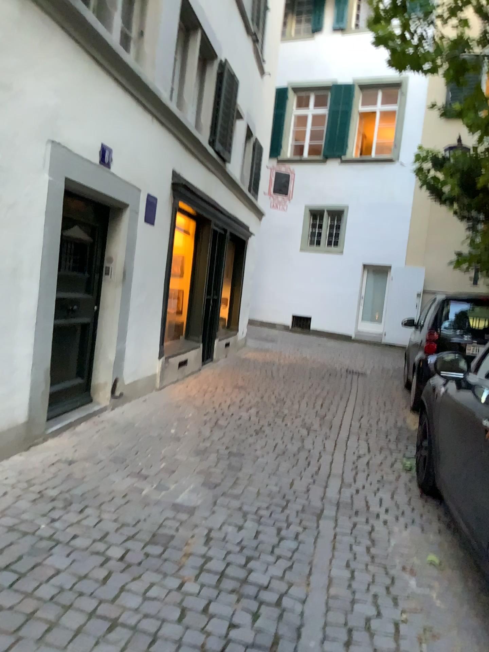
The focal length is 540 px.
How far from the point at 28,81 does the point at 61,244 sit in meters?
1.28

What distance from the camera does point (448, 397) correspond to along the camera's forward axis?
3043 mm

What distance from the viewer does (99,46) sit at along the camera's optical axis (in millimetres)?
4047

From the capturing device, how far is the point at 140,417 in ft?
16.0

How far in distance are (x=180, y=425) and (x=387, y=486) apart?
1.86 meters

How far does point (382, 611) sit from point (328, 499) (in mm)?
1218

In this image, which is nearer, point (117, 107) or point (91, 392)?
point (117, 107)

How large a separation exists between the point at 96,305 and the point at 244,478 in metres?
2.14

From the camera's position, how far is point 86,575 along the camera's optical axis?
2275 mm

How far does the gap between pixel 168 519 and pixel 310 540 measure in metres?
0.77

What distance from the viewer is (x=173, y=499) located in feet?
10.5

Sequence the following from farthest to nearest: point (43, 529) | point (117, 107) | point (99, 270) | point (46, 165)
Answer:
1. point (99, 270)
2. point (117, 107)
3. point (46, 165)
4. point (43, 529)

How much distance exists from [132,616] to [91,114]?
341 cm

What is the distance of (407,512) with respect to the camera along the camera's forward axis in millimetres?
3389

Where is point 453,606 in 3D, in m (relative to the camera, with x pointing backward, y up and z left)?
(-2.37, -1.26, -0.92)

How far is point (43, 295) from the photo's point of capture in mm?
3559

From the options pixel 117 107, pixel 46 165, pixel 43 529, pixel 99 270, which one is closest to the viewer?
pixel 43 529

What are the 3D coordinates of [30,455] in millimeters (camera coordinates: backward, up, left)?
(-3588, -907, 1410)

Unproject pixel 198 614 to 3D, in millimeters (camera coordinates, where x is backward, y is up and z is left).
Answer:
(-2115, -1151, 175)

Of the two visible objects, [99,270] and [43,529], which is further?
[99,270]

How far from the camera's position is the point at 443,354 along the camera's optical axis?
122 inches

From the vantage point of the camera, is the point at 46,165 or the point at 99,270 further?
the point at 99,270

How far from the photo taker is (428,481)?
3.30 m
